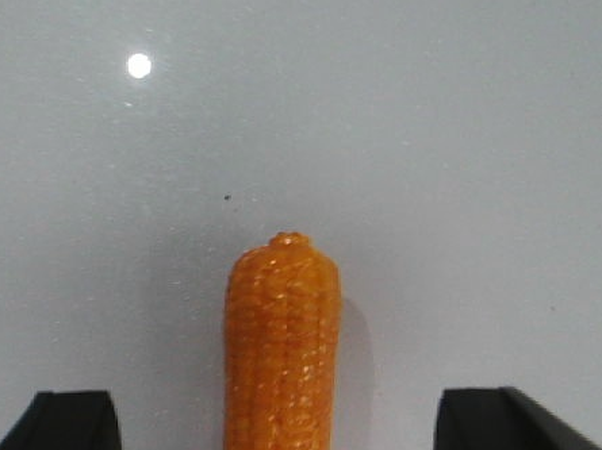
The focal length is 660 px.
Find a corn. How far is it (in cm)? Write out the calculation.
Position in the image: (282, 325)
Edge pixels: (226, 416), (330, 418)
Size in the image = sqrt((330 - 226)**2 + (418 - 416)**2) = 104 px
Physical size ~ 3.7 cm
Depth = focal length * physical size / size in the image = 660 * 3.7 / 104 = 23.5 cm
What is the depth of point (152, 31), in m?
0.308
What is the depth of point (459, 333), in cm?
27.2
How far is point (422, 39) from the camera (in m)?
0.294
